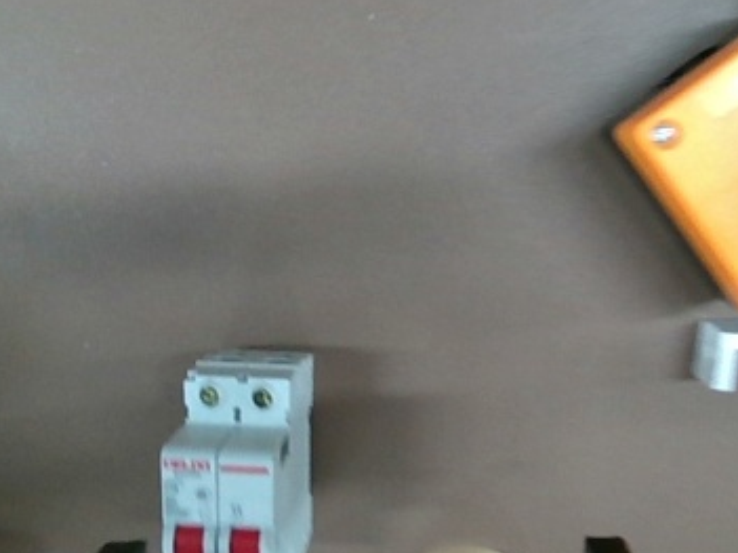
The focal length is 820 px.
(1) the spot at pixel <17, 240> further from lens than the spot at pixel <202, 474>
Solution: Yes.
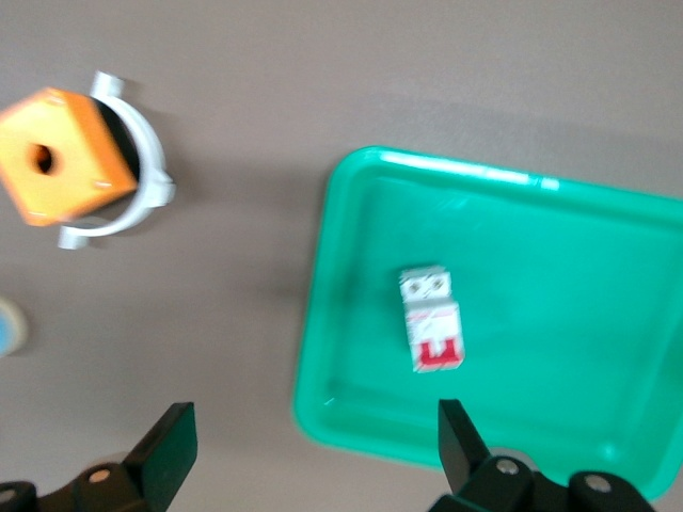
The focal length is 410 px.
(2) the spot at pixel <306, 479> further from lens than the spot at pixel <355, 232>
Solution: Yes.
